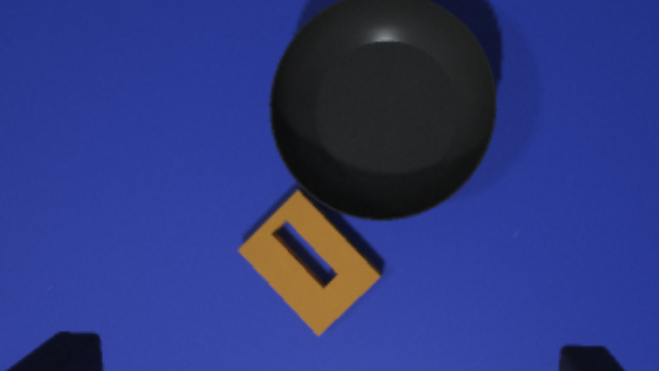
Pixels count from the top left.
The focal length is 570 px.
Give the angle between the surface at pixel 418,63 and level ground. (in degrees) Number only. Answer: 1
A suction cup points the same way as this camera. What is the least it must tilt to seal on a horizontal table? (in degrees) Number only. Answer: 11
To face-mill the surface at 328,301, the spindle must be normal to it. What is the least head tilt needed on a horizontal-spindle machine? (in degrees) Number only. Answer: 90
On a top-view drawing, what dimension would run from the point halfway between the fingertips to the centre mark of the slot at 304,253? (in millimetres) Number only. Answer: 54
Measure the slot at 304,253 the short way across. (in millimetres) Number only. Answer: 11
